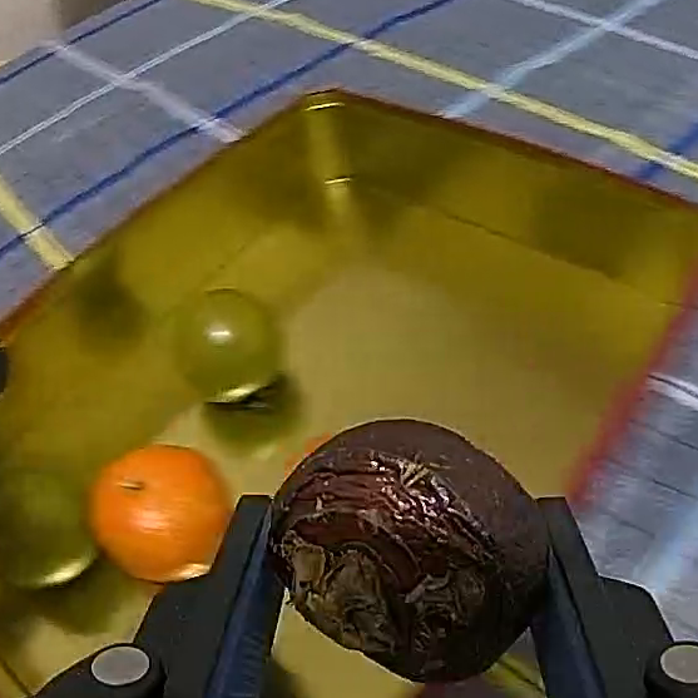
* **gripper opening for the dark wrinkled fruit at (407, 546) (millimetres):** 37
* **true distance the dark wrinkled fruit at (407, 546) to the orange at (157, 501) (millimetres):** 126
